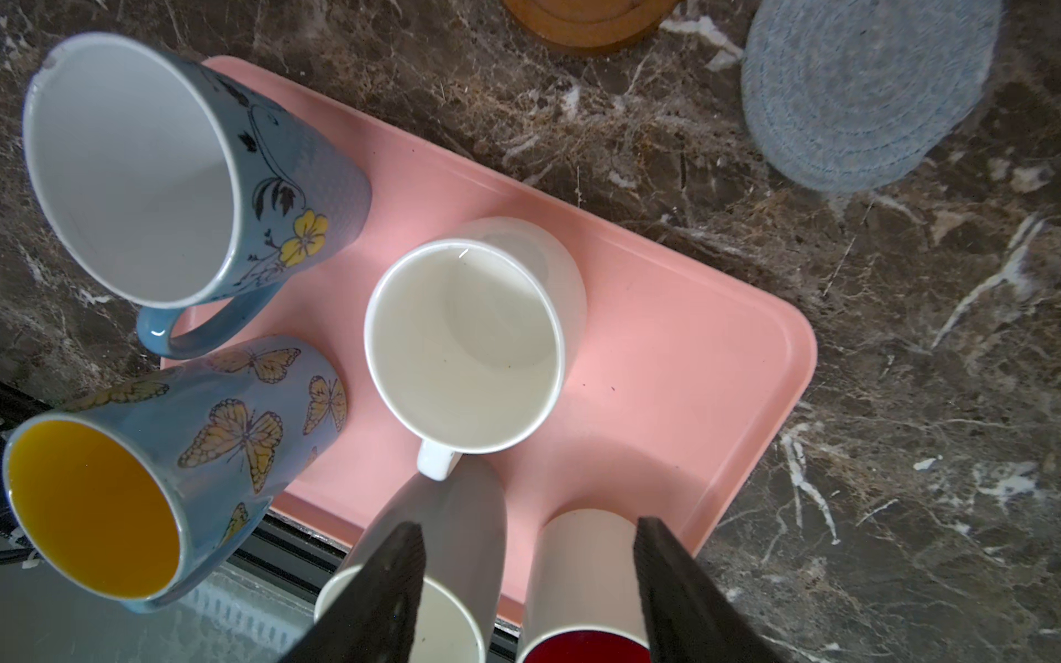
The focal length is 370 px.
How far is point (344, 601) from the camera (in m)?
0.067
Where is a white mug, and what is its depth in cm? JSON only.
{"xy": [477, 307], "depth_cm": 22.8}
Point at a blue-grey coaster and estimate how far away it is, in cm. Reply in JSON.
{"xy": [863, 77], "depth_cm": 17.2}
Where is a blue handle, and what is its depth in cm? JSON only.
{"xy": [156, 321], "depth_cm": 15.4}
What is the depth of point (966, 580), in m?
0.232
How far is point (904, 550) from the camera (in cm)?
23.2
